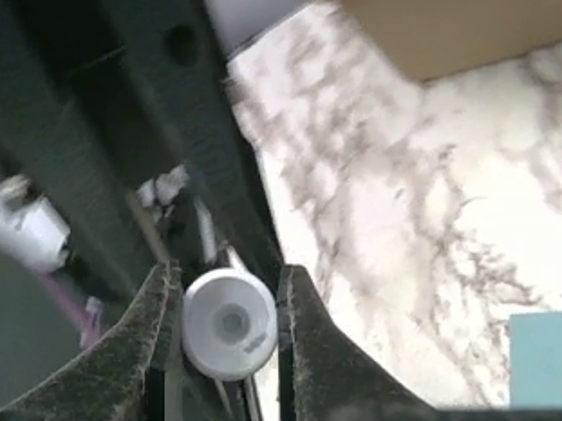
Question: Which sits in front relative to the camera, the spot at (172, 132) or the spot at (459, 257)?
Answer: Closer: the spot at (172, 132)

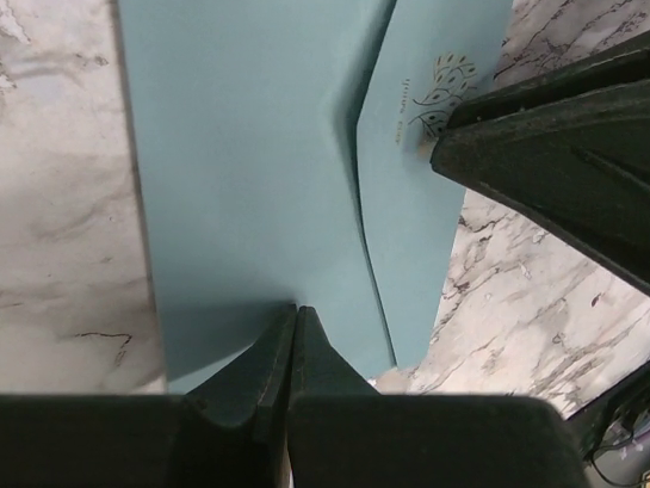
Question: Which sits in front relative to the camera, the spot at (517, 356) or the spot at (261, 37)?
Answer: Closer: the spot at (261, 37)

